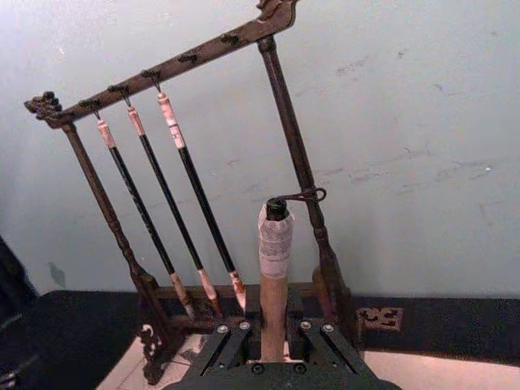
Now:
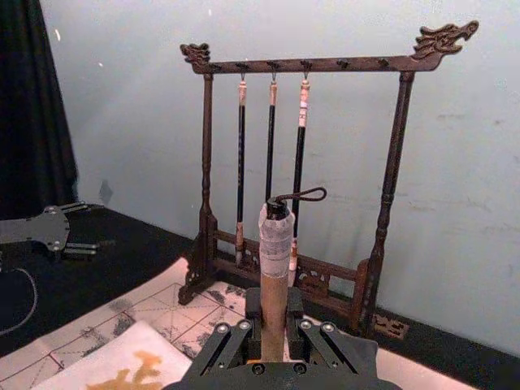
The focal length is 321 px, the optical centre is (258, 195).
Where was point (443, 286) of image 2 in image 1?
[421, 251]
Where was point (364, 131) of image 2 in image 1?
[269, 117]
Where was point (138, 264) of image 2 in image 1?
[102, 348]
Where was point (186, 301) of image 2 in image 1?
[156, 379]
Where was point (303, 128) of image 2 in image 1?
[184, 149]
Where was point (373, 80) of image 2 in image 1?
[254, 59]
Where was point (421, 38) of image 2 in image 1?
out of view
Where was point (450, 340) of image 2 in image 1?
[450, 307]
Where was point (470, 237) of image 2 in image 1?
[426, 190]
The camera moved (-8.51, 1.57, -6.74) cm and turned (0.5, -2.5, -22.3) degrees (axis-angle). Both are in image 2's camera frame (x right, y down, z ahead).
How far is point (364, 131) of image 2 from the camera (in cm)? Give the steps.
Match in image 1: (269, 117)
Lens distortion: small
Corrected for the turn = (269, 117) rotated by (-0.5, 2.5, 22.3) degrees = (311, 132)
Parallax in x = 311 - 364 = -53 px
Pixels from centre = 311 - 258 = 53 px
Depth = (focal length · move right - pixels from centre · move ahead) / parallax = (321 · (-8.51) - 53 · (-6.74)) / (-53) = (-2731.71 - (-357.22)) / (-53) = -2374.49 / (-53) = 44.8 cm
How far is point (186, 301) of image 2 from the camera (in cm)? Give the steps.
Match in image 1: (156, 379)
Lens distortion: small
Corrected for the turn = (156, 379) rotated by (-0.5, 2.5, 22.3) degrees = (109, 330)
Parallax in x = 109 - 186 = -77 px
Pixels from centre = 109 - 258 = -149 px
Depth = (focal length · move right - pixels from centre · move ahead) / parallax = (321 · (-8.51) - (-149) · (-6.74)) / (-77) = (-2731.71 - 1004.26) / (-77) = -3735.97 / (-77) = 48.5 cm
